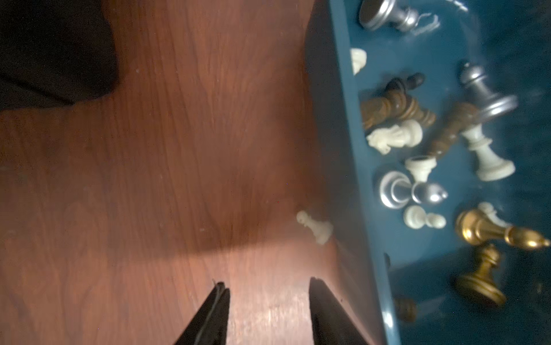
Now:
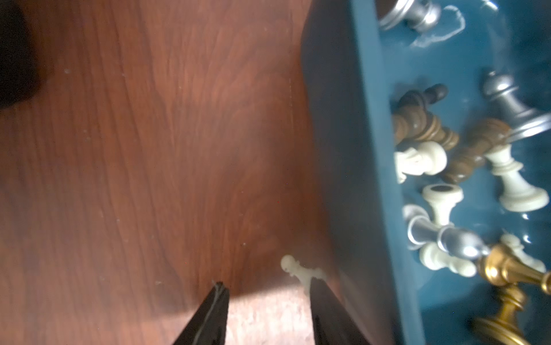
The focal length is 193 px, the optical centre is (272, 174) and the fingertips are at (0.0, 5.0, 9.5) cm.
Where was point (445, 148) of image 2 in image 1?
[423, 125]
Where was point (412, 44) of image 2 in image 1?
[397, 42]
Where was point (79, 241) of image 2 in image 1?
[145, 197]
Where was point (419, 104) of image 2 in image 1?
[401, 88]
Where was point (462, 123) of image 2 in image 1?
[440, 107]
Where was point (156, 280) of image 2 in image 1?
[200, 228]
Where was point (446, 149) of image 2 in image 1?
[423, 126]
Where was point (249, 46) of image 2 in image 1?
[269, 48]
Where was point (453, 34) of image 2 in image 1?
[432, 33]
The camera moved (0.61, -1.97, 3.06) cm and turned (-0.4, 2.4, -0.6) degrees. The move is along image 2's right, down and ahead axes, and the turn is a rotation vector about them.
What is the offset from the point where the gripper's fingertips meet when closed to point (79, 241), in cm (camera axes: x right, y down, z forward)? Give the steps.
Match in image 1: (145, 197)
Lens distortion: small
Without the rotation = (145, 197) rotated by (0.4, -2.4, 0.6) degrees = (133, 195)
Disparity in x = 133 - 79 = 54 px
Pixels from centre = 133 - 272 = -139 px
Depth = (focal length * move right - pixels from centre * move ahead) / disparity = (193 * 0.61 - (-139) * 3.06) / 54 = (117.73 - (-425.34)) / 54 = 543.07 / 54 = 10.1 cm
Right of the camera: about -10.2 cm
Down from the camera: about 3.3 cm
Offset = (right, down, depth) - fingertips = (-10.2, 3.3, 10.1) - (0.0, 5.0, 9.5) = (-10.2, -1.7, 0.6) cm
Would closing now pinch that exact spot? no
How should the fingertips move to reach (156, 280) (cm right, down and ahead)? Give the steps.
Match in image 1: (200, 228)
Lens distortion: small
Without the rotation = (200, 228) rotated by (0.4, -2.4, 0.6) degrees = (190, 227)
Disparity in y = 227 - 280 = -53 px
Pixels from centre = 227 - 174 = 53 px
Depth = (focal length * move down - pixels from centre * move ahead) / disparity = (193 * (-1.97) - 53 * 3.06) / (-53) = (-380.21 - 162.18) / (-53) = -542.39 / (-53) = 10.2 cm
Right of the camera: about -6.2 cm
Down from the camera: about 5.3 cm
Offset = (right, down, depth) - fingertips = (-6.2, 5.3, 10.2) - (0.0, 5.0, 9.5) = (-6.2, 0.3, 0.7) cm
Would closing now pinch that exact spot? no
